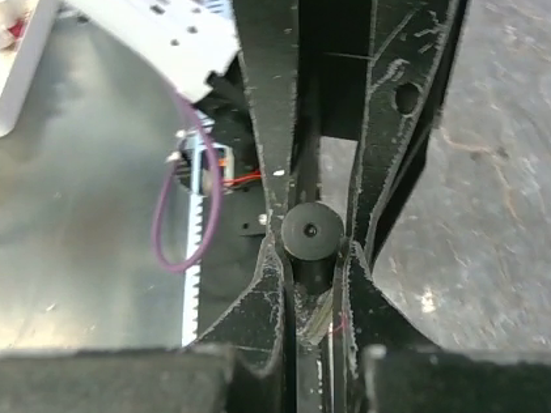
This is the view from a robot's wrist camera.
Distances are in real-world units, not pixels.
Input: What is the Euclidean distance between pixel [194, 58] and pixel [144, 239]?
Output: Just about 22.1 cm.
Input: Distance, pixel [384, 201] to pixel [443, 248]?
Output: Roughly 33.5 cm in a straight line.
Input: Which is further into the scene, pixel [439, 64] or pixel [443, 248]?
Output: Pixel [443, 248] is the farther one.
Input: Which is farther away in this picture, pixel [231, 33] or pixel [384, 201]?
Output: Pixel [231, 33] is further.
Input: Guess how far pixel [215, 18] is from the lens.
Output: It's 40.9 cm away.
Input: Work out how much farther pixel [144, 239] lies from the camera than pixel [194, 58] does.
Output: Around 14.6 cm deeper.
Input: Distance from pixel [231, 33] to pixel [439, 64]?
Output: Around 30.7 cm, point to point.
